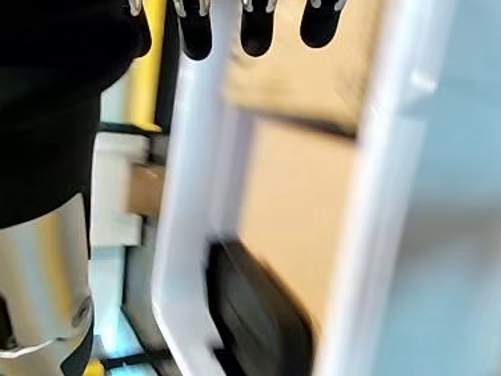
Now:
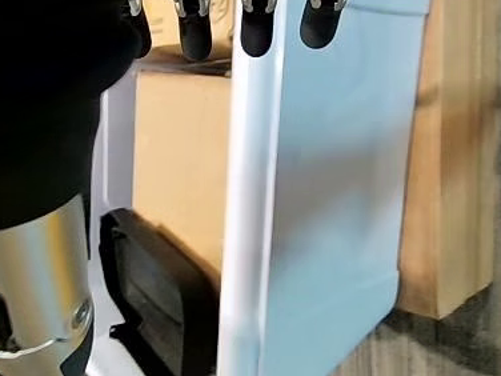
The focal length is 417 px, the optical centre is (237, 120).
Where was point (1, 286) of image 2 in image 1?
on the gripper
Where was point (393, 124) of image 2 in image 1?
out of view
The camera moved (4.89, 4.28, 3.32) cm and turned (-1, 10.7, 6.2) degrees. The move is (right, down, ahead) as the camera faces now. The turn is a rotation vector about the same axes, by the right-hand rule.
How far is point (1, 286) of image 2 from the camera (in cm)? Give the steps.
In image 1: it moves with the camera, so can't triangulate
Estimated depth ≈ 6.8 cm
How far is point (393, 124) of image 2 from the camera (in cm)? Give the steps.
In image 1: out of view, so can't triangulate
Estimated depth ≈ 41.0 cm
